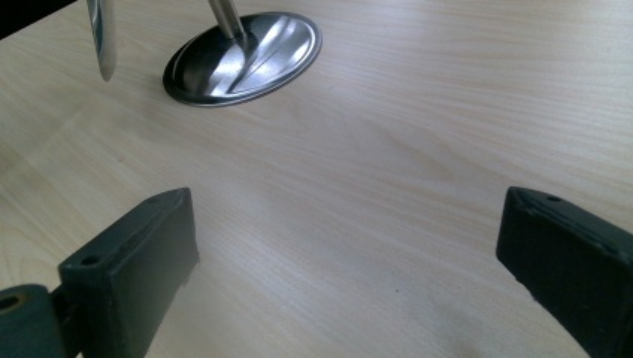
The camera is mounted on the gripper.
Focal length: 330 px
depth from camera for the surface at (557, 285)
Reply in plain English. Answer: From the viewpoint of this photo, the surface at (557, 285) is 7.6 centimetres away.
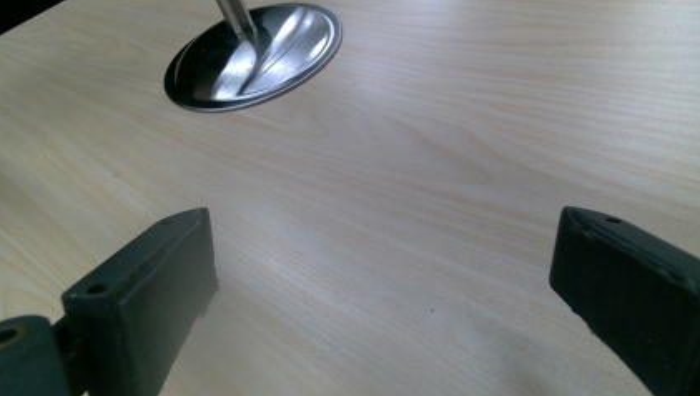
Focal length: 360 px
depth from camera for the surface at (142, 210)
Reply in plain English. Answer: From the viewpoint of this photo, the surface at (142, 210) is 20.4 centimetres away.
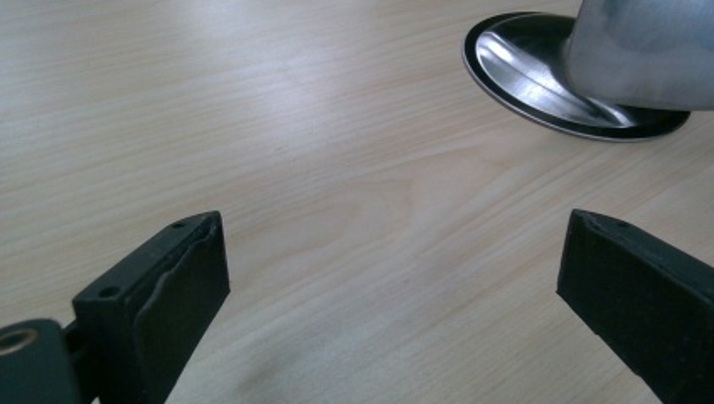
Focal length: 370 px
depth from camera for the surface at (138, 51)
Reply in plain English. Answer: From the viewpoint of this photo, the surface at (138, 51) is 23.5 centimetres away.
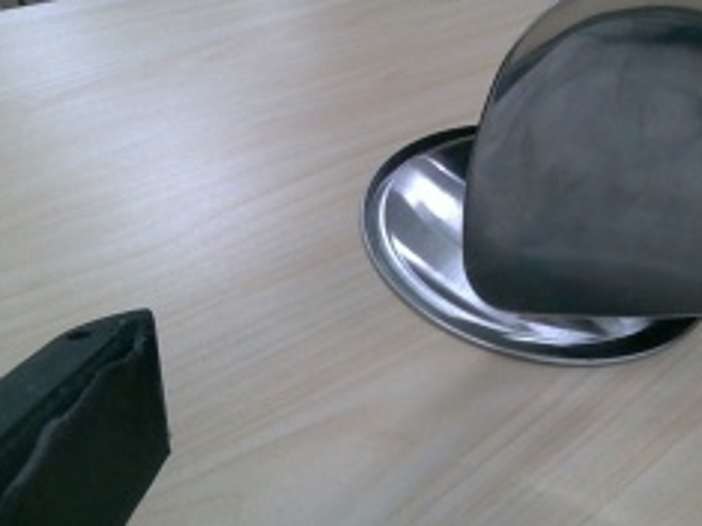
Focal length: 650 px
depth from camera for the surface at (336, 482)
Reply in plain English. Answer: From the viewpoint of this photo, the surface at (336, 482) is 18.7 centimetres away.
